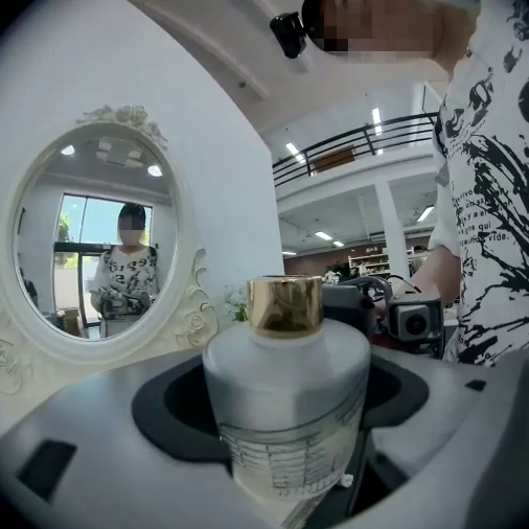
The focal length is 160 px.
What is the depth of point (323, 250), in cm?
561.3
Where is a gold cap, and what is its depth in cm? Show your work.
Location: (284, 306)
Opposite edges: (285, 276), (285, 338)
Size in the image = 338 - 276 = 62 px
True size ≈ 3.1 cm
Distance from the camera = focal length * true size / size in the image = 160 * 3.1 / 62 = 8.0 cm
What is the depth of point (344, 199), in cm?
296.6
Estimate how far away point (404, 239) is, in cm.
207.7
